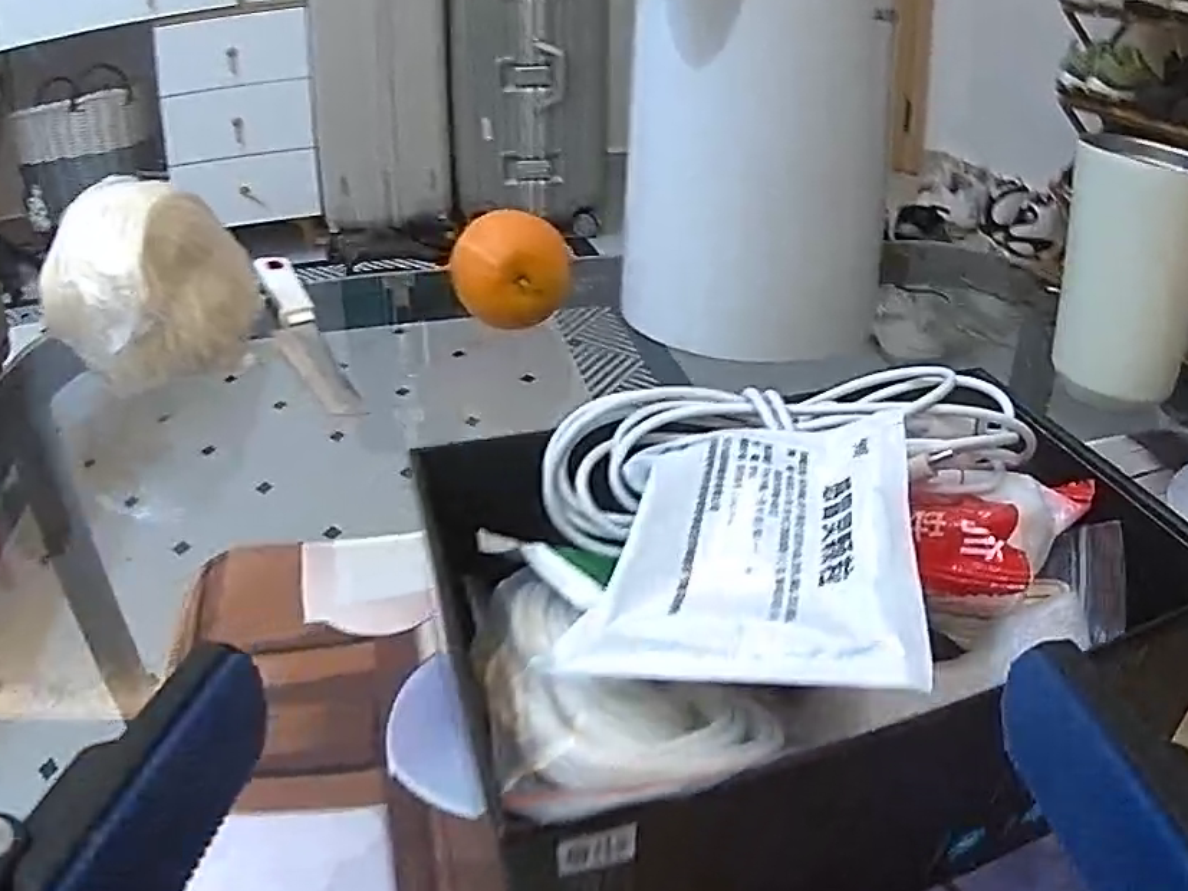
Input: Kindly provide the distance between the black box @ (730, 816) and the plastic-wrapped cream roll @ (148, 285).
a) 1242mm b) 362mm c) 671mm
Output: b
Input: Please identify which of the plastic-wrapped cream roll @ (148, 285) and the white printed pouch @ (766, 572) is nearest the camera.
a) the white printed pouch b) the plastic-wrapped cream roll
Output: a
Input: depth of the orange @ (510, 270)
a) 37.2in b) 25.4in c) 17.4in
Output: c
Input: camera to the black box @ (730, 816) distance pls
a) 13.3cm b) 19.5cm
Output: a
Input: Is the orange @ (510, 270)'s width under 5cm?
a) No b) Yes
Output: a
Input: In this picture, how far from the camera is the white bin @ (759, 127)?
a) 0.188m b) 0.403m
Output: b
